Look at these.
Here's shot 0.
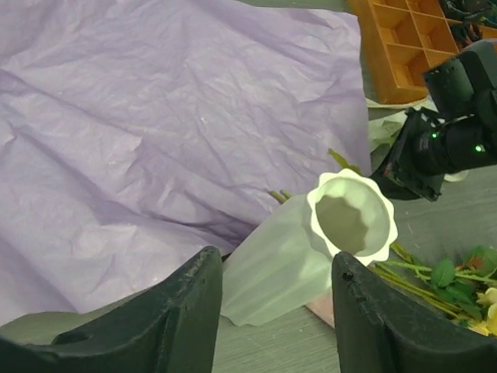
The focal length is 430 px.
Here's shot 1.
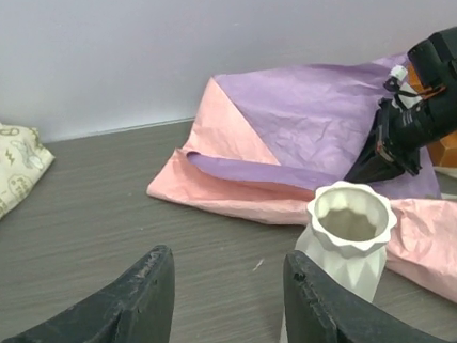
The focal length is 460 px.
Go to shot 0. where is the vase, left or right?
right
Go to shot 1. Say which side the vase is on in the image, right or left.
right
